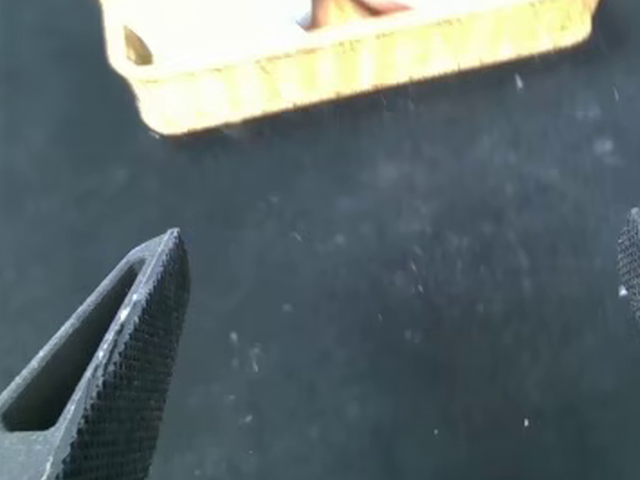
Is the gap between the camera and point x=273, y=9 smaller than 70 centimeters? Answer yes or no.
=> yes
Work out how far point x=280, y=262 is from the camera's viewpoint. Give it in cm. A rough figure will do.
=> Depth: 43 centimeters.
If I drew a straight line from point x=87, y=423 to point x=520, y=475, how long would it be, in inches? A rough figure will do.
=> I get 13 inches.
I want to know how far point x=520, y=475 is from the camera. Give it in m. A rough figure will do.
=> It's roughly 0.35 meters from the lens.
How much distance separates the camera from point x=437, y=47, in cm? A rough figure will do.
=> Estimated at 47 centimeters.
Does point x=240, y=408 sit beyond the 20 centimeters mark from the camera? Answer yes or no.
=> yes
